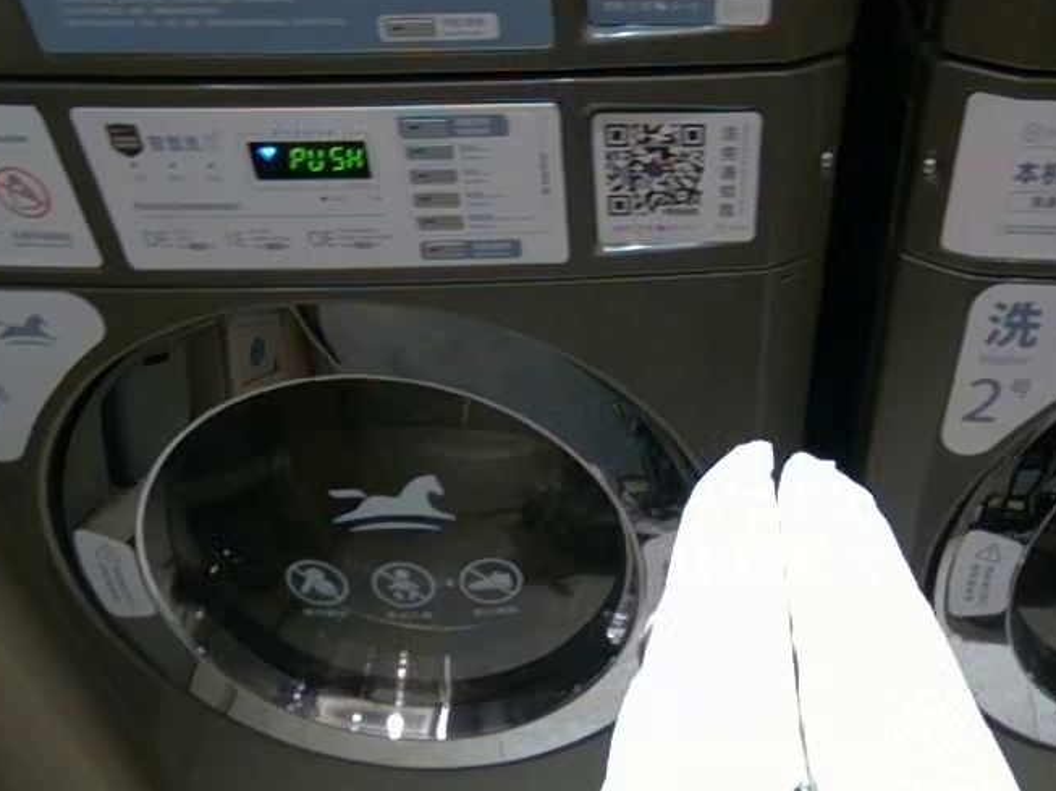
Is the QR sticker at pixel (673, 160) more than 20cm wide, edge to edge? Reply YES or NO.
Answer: NO.
